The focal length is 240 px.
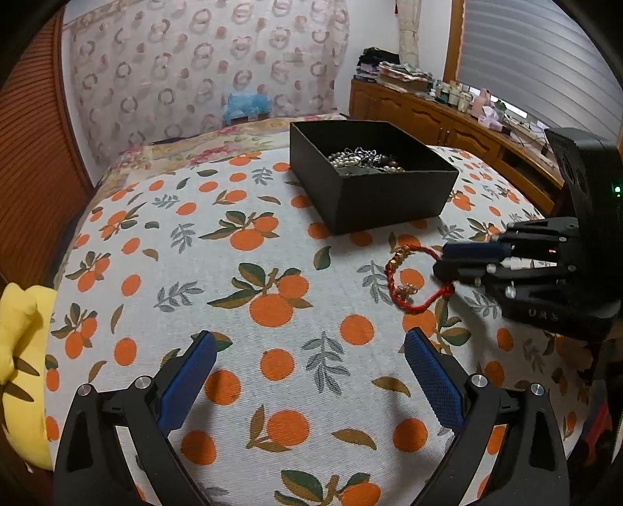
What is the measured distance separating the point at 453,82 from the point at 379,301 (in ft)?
6.990

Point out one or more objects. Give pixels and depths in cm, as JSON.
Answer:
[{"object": "bed", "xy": [241, 311], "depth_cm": 14.7}, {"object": "orange-print cloth", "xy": [273, 273], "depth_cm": 16.8}]

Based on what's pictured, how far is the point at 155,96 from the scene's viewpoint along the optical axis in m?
1.206

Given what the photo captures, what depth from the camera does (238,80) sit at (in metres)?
1.441

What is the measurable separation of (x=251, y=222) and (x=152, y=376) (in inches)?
5.72

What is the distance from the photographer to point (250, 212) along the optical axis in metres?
0.210

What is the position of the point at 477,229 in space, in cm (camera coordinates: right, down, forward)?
(18.5, -3.9, 21.8)

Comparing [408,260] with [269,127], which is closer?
[408,260]

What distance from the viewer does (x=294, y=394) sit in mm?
117

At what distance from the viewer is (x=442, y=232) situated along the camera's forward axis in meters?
0.208

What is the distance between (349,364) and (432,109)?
1.686 meters

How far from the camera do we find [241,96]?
1547 millimetres

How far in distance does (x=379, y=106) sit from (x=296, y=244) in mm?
1998

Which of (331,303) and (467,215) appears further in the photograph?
(467,215)

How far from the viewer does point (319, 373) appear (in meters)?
0.125

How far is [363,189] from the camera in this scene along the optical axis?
16.3 centimetres

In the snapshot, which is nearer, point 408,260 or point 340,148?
point 408,260

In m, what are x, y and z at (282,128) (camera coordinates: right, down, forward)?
(-0.155, -0.737, 1.141)
